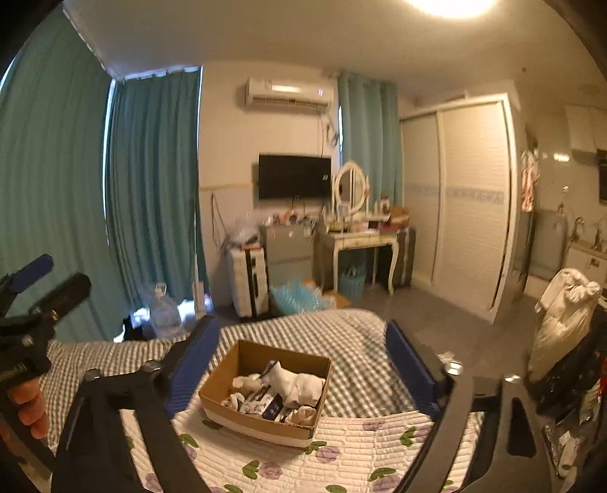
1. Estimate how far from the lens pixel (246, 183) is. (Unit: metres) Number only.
2.0
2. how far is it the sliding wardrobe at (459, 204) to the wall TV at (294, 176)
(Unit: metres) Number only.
1.6
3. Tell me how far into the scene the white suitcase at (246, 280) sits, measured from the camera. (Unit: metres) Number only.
1.8
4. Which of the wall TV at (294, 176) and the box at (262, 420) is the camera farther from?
wall TV
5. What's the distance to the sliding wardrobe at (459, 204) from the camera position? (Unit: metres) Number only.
1.9
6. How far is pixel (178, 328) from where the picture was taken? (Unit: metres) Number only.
1.5
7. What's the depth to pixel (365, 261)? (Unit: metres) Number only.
2.6
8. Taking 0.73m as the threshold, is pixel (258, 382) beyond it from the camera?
nope
